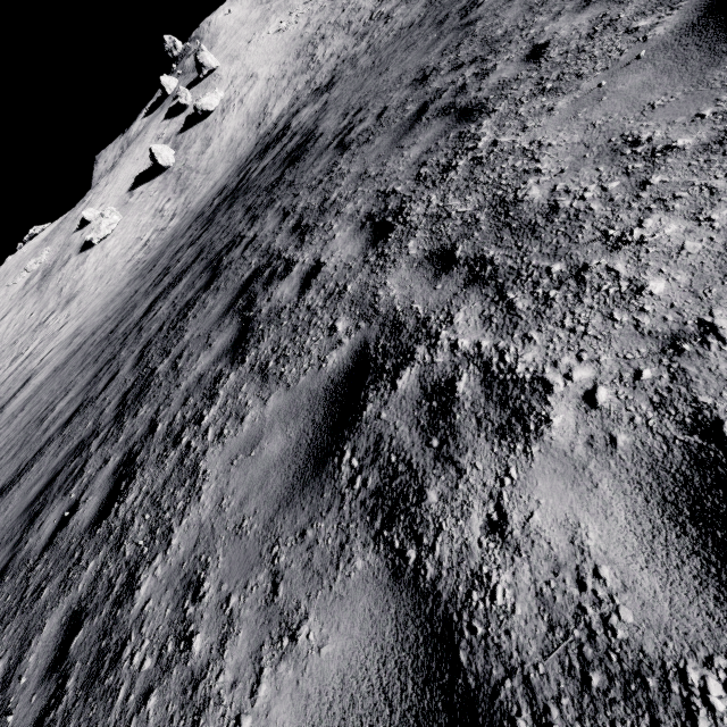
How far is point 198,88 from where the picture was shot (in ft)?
143

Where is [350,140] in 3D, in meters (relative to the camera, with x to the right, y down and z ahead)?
(-0.30, -5.04, 8.21)

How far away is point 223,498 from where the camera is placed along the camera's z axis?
2705 millimetres

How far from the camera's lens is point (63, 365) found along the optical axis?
15.0 m

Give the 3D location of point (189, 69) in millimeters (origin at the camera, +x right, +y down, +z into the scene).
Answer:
(-27072, -45591, 56438)

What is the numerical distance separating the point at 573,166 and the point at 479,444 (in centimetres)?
232

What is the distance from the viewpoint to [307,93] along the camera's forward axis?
24141mm

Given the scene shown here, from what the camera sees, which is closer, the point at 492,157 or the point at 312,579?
the point at 312,579

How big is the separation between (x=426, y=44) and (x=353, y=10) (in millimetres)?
28822

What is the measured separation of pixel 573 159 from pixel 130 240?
36270mm

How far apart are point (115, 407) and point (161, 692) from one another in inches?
208

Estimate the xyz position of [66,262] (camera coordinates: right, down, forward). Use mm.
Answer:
(-27682, -9369, 33875)

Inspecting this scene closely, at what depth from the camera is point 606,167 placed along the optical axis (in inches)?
98.6

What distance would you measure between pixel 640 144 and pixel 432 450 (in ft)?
8.21

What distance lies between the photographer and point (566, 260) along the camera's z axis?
219cm

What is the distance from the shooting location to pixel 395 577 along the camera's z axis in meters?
1.61

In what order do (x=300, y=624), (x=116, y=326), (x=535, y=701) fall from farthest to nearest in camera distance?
(x=116, y=326) → (x=300, y=624) → (x=535, y=701)

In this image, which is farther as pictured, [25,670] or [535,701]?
[25,670]

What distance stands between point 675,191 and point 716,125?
1.92 ft

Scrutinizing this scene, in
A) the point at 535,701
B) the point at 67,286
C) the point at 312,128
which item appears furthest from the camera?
the point at 67,286

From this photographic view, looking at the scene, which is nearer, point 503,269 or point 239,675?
point 239,675

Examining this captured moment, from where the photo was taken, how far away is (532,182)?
9.53 ft

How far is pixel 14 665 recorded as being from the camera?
2971 millimetres
